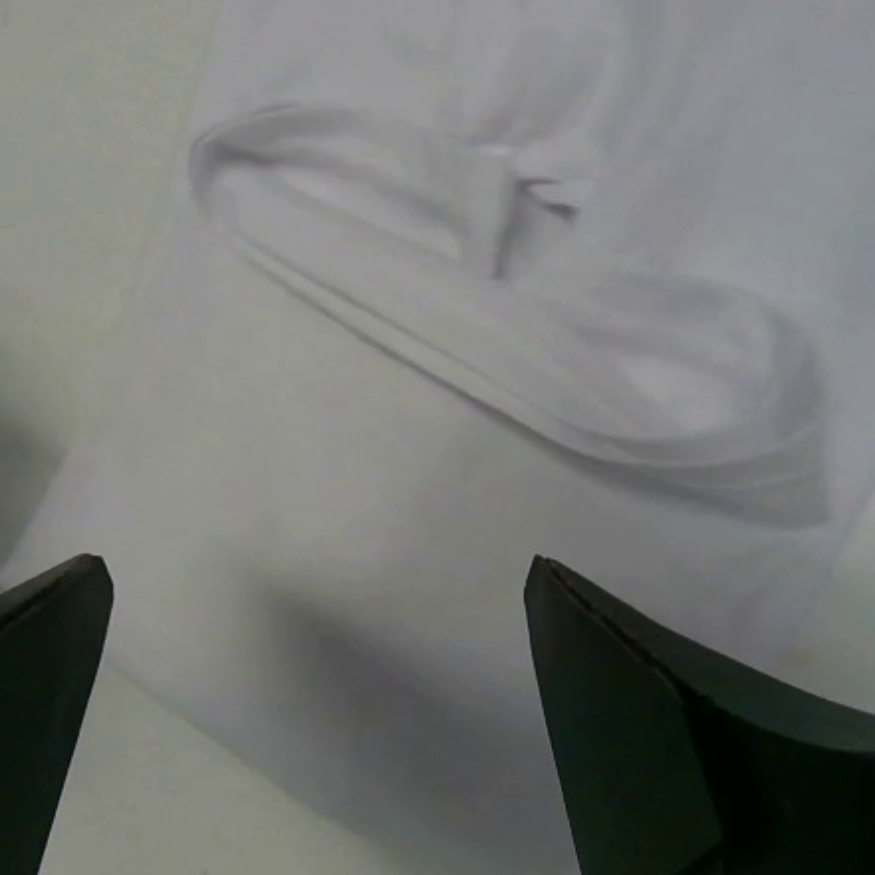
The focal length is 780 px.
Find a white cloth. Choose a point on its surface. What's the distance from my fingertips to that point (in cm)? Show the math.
Where the fingertips would meet: at (316, 574), depth: about 14.9 cm
White cloth: at (320, 524), depth: about 24.4 cm
Ahead = object depth - fingertip depth = 24.4 - 14.9 = 9.5 cm
Right of the fingertips: about -0.3 cm
Down from the fingertips: about -0.5 cm
Distance = sqrt(ahead^2 + right^2 + down^2) = sqrt(9.5^2 + (-0.3)^2 + (-0.5)^2) = 9.5 cm
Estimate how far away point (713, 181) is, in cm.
19.5
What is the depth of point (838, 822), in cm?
5.6
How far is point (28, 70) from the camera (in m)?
0.28
